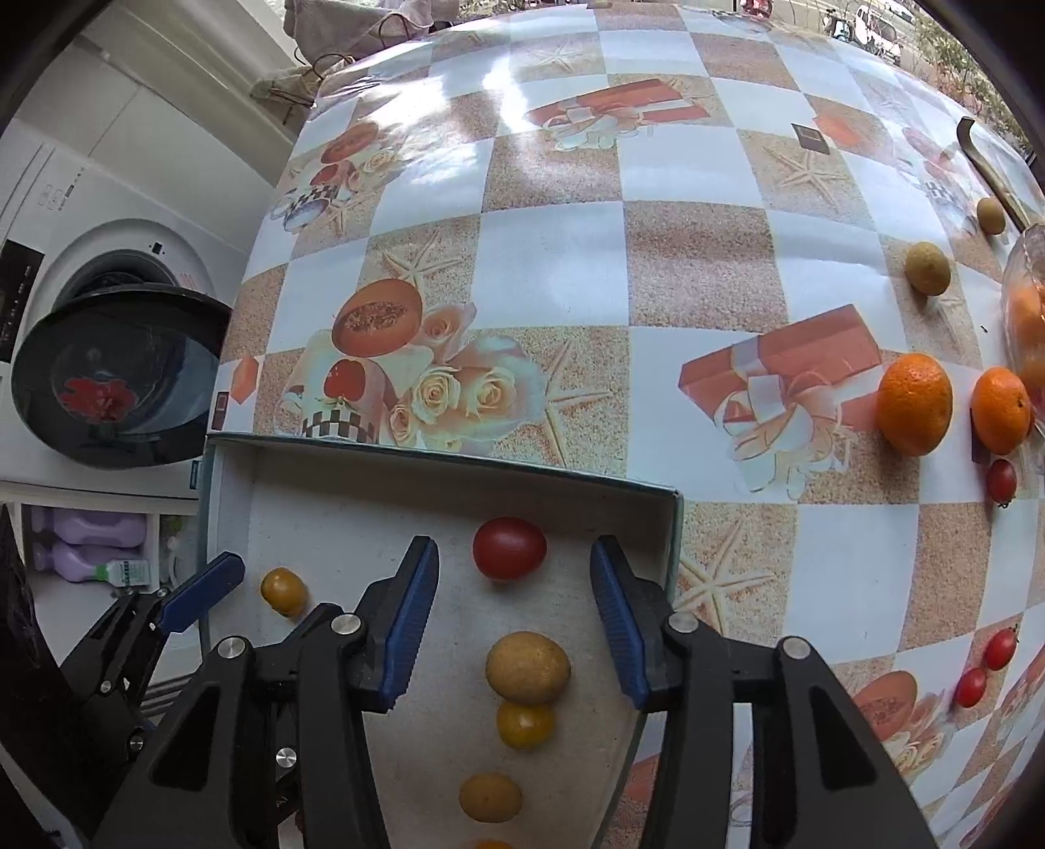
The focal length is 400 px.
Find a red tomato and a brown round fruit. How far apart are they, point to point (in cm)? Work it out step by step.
Red tomato: pixel (509, 546), depth ≈ 12.6 cm
Brown round fruit: pixel (528, 667), depth ≈ 11.3 cm
Offset across the image ≈ 3.8 cm
Depth offset = 12.6 − 11.3 = 1.3 cm
Straight-line distance = √(offset across the image² + depth offset²) = √(3.8² + 1.3²) = 4.0 cm
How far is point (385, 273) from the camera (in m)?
0.18
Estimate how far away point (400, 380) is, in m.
0.17
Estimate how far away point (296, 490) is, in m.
0.17
